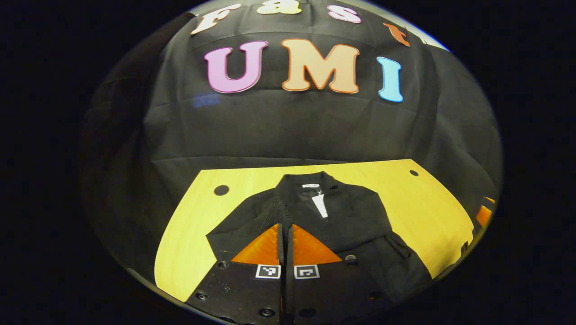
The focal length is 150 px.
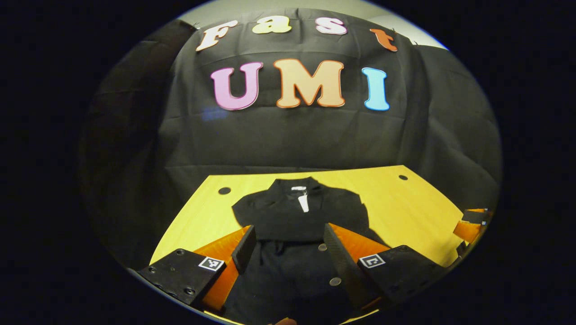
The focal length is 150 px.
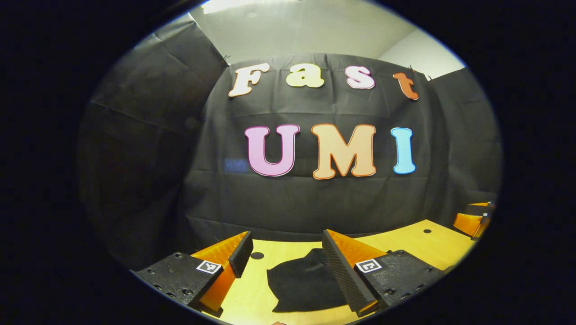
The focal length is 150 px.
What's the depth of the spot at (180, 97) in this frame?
Around 48.6 centimetres

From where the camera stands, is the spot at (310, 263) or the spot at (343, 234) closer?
The spot at (310, 263)

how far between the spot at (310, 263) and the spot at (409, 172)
Around 69.1 centimetres

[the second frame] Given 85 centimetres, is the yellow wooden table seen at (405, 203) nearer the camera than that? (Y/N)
Y

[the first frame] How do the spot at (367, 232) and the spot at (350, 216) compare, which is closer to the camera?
The spot at (367, 232)

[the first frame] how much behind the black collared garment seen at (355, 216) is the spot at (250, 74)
Around 16.5 centimetres

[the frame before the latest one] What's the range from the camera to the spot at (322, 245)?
Around 25.0 centimetres

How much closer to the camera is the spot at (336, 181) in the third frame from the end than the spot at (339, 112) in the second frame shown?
20.1 centimetres

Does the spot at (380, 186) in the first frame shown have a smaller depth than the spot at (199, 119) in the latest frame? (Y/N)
Y

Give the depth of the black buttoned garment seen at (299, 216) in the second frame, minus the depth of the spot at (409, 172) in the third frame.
-21.6 centimetres

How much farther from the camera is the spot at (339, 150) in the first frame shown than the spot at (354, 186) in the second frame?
17.0 centimetres

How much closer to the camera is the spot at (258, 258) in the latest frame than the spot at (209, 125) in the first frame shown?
17.7 centimetres

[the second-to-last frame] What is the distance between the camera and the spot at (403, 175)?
Around 53.2 centimetres

